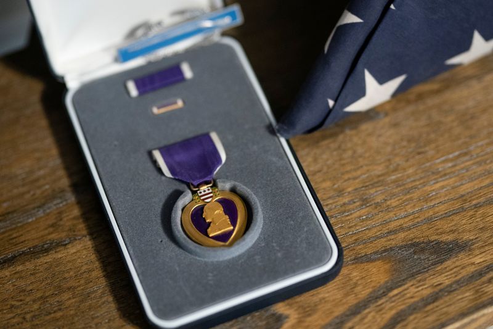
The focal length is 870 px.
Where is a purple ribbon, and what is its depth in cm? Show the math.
Location: (191, 158)
Endpoints: (157, 163), (225, 153)
Size in pixels = sqrt((225 - 157)**2 + (163 - 153)**2) = 69 px
Real size ~ 3.6 cm
Distance from the camera = focal length * real size / size in pixels = 870 * 3.6 / 69 = 45.4 cm
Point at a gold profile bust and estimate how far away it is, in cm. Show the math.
Location: (216, 219)
Endpoints: (209, 202), (222, 233)
Size in pixels = sqrt((222 - 209)**2 + (233 - 202)**2) = 34 px
Real size ~ 1.7 cm
Distance from the camera = focal length * real size / size in pixels = 870 * 1.7 / 34 = 43.5 cm
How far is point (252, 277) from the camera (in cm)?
41.8
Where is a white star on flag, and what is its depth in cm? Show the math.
Location: (375, 92)
Endpoints: (344, 111), (406, 74)
Size in pixels = sqrt((406 - 344)**2 + (111 - 74)**2) = 72 px
Real size ~ 3.9 cm
Distance from the camera = focal length * real size / size in pixels = 870 * 3.9 / 72 = 47.1 cm
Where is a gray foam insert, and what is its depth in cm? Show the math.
Location: (159, 194)
Endpoints: (134, 68), (259, 287)
Size in pixels = sqrt((259 - 134)**2 + (287 - 68)**2) = 252 px
Real size ~ 13.1 cm
Distance from the camera = focal length * real size / size in pixels = 870 * 13.1 / 252 = 45.2 cm
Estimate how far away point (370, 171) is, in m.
0.46
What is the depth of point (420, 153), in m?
0.47
